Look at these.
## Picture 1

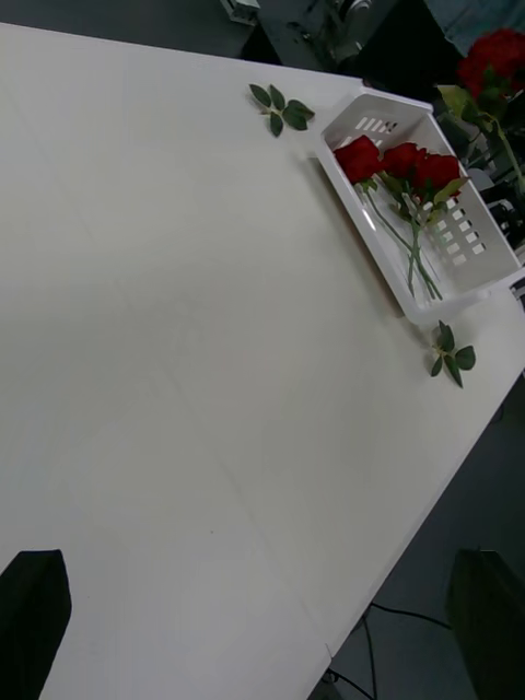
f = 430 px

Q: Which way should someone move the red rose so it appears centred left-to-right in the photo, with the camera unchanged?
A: Left.
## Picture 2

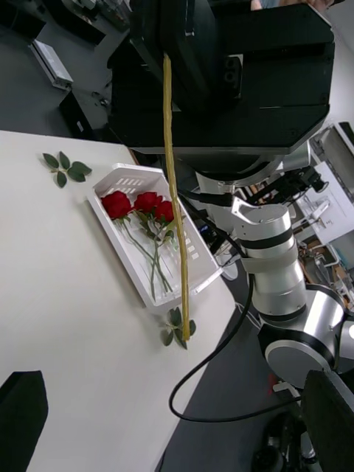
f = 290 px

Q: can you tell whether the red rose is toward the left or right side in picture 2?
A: Left.
